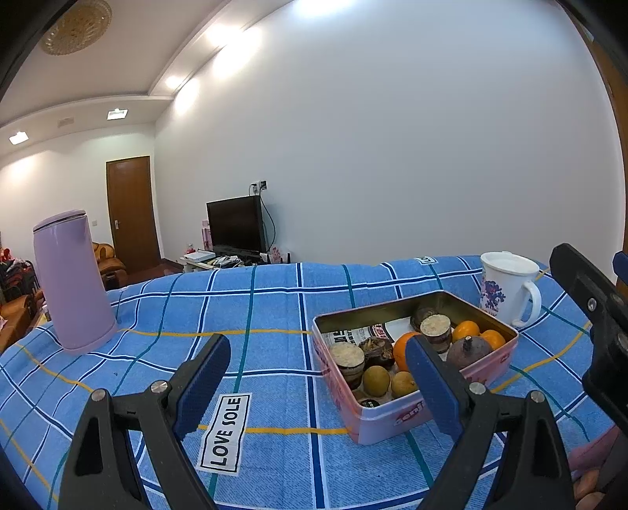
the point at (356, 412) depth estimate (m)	0.148
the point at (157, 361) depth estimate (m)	0.256
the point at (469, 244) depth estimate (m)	1.050
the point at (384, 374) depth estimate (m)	0.206
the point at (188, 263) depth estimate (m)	2.262
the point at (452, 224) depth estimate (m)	1.081
